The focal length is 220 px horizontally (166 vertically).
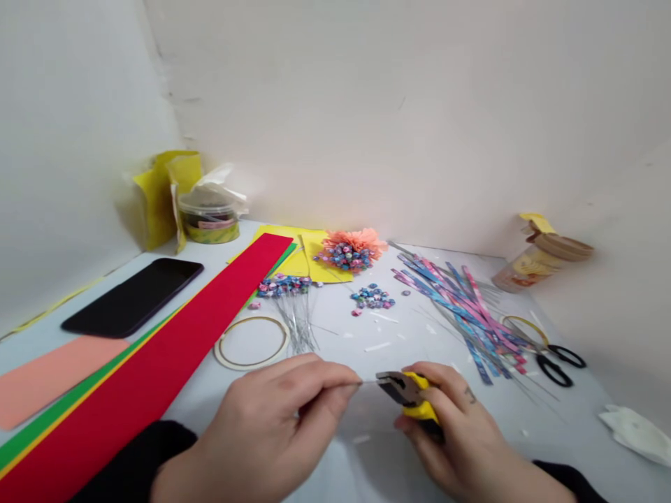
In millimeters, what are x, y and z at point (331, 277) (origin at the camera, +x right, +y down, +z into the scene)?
(-7, 65, 419)

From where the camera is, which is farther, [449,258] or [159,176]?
[449,258]

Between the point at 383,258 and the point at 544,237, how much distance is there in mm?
316

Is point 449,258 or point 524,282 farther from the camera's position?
point 449,258

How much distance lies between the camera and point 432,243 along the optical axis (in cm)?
58.7

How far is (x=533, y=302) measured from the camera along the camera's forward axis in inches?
17.69

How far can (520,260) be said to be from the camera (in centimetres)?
43.6

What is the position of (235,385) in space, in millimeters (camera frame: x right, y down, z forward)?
(-60, 109, 138)

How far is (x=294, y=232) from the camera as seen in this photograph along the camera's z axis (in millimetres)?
524

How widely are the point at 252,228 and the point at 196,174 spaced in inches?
6.71

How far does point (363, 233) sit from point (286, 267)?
0.632ft

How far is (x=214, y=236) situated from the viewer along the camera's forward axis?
1.478ft

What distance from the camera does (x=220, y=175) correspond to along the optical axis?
1.486 feet

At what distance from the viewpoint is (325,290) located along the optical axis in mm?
392

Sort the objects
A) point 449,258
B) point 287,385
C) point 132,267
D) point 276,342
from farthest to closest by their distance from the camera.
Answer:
point 449,258
point 132,267
point 276,342
point 287,385

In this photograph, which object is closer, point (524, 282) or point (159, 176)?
point (159, 176)

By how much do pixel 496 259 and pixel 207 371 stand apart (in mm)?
715

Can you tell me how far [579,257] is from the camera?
36.3 cm

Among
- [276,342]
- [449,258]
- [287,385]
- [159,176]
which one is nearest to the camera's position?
[287,385]

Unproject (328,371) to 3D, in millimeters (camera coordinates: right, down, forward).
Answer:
(-4, 101, 140)

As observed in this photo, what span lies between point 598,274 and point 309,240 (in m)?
0.591

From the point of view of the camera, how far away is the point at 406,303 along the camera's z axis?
393mm

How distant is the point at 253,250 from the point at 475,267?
0.525 meters
